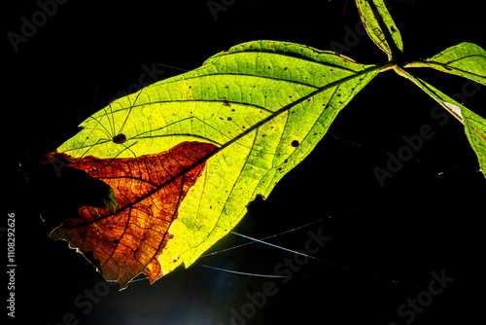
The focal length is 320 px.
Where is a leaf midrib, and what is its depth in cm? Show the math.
Pixel: (240, 135)
Edge pixels: (71, 226), (389, 62)
Apparent span = √((389 - 71)² + (226 - 62)²) = 358 px
True span ≈ 10.8 cm
Depth = focal length · true span / apparent span = 320 · 10.8 / 358 = 9.7 cm
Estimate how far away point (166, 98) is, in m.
0.097
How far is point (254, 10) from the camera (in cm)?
12.6
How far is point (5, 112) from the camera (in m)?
0.124
